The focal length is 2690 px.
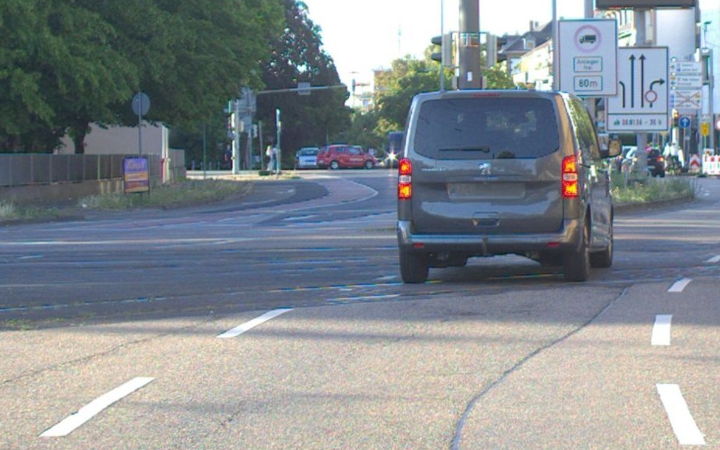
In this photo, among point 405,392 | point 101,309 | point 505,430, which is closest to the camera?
point 505,430

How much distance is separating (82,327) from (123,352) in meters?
2.07

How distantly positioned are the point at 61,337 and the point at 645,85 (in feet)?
148

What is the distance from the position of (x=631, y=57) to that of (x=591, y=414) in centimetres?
4147

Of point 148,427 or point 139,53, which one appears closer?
point 148,427

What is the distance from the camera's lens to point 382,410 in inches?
549

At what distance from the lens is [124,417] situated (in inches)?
535

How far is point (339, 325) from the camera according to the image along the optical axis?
64.5ft

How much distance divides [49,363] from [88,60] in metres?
54.1

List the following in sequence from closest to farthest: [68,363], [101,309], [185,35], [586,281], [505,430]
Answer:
[505,430] → [68,363] → [101,309] → [586,281] → [185,35]

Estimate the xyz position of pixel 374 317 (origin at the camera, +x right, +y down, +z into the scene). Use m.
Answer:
(0.11, 0.69, 20.38)

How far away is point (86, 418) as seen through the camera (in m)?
13.5

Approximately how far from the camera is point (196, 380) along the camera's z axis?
15.6 metres

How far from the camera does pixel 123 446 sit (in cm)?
1242

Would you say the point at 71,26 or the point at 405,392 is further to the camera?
the point at 71,26

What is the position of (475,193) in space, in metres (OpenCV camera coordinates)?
(1.10, -0.29, 25.51)

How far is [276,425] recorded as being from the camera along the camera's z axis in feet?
43.9

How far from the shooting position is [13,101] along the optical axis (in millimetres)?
69506

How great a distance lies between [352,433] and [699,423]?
179 cm

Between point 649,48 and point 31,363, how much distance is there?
1860 inches

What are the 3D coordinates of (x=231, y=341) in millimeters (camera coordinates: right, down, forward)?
(-856, 773, 18027)

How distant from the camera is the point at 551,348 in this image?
58.8 feet

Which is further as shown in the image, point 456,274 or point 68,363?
point 456,274
